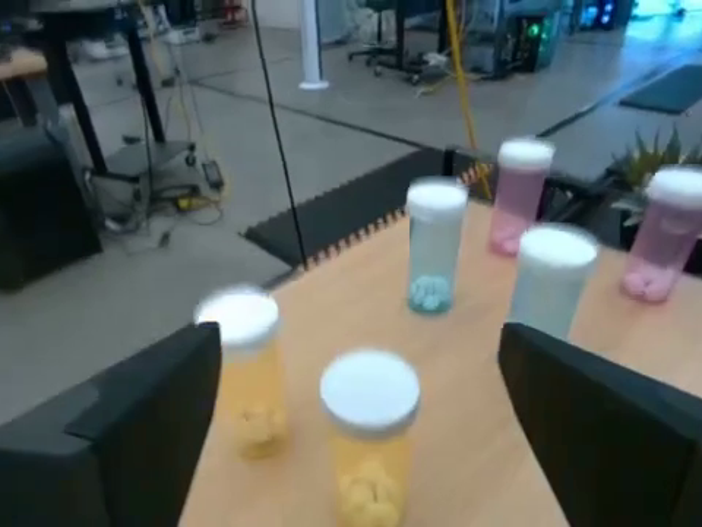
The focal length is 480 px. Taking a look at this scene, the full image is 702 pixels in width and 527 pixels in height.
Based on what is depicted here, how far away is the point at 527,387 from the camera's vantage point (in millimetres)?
98

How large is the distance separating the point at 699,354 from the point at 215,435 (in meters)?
0.206

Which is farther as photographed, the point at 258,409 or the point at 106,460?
the point at 258,409

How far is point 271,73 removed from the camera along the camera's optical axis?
470.6cm

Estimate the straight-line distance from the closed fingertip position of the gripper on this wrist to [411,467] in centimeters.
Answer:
8.0

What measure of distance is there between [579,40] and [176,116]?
14.190ft

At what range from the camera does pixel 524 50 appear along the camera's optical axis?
4322 mm

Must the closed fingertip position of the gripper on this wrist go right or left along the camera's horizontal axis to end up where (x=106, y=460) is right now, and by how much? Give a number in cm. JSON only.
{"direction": "left", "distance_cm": 3.4}

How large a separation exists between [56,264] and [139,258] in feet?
1.170

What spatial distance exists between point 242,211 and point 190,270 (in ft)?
1.768

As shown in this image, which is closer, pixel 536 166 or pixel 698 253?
pixel 536 166

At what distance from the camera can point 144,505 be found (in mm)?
68

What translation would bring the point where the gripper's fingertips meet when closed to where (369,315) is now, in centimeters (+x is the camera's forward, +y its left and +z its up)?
(12.7, -0.6, -0.6)

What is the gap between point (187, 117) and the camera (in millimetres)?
3517

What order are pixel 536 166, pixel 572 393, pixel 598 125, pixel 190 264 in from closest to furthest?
1. pixel 572 393
2. pixel 536 166
3. pixel 190 264
4. pixel 598 125

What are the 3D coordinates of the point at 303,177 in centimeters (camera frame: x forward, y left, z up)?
(273.8, 27.8, 49.4)

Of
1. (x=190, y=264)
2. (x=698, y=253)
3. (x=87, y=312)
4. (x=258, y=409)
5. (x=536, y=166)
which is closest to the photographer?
(x=258, y=409)

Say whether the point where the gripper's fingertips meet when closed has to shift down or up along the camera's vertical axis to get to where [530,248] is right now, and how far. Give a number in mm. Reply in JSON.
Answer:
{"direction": "up", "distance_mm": 26}

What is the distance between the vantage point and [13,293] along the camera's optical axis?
1.912m

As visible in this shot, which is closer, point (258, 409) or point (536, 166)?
point (258, 409)

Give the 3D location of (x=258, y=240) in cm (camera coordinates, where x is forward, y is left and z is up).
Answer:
(219.0, 43.5, 10.6)

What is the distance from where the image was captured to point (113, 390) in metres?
0.071

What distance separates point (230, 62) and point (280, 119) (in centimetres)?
195.7

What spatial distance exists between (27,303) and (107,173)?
38.55 inches

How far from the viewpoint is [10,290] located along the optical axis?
1.916 meters

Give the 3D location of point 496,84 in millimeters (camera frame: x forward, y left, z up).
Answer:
(4083, -1220, 1510)

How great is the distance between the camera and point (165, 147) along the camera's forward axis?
2.873 metres
